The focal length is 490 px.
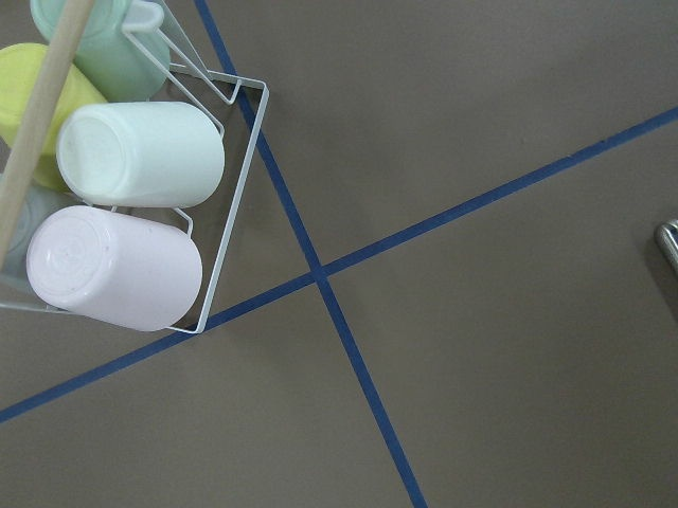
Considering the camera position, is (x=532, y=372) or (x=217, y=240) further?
(x=217, y=240)

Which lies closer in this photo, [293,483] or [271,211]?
[293,483]

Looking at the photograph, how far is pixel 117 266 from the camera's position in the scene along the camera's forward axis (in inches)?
10.53

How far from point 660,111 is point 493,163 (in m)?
0.15

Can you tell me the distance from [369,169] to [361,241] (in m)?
0.06

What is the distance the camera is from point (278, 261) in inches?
16.61

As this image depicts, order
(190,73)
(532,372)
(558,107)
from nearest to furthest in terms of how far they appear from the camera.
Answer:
(532,372)
(558,107)
(190,73)

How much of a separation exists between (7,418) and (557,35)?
0.58 m

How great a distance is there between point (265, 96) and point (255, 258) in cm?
14.6

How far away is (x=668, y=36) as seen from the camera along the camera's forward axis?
0.42m

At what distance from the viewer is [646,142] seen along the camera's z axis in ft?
1.35

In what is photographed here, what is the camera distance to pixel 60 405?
0.42 meters

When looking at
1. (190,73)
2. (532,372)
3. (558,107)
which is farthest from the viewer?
(190,73)

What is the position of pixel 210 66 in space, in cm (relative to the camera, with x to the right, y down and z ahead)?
(-11.9, -17.6, 45.5)

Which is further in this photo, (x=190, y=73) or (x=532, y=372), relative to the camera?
(x=190, y=73)

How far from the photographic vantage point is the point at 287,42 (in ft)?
1.48

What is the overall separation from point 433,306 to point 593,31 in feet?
0.92

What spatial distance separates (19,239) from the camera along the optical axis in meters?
0.28

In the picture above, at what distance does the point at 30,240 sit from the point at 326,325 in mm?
221

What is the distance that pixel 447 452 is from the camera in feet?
1.27

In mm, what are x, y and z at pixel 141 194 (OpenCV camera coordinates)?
(-118, -37, 293)

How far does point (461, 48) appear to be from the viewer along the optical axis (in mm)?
438

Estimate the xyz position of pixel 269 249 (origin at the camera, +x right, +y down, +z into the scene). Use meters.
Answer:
(-0.060, -0.007, 0.424)
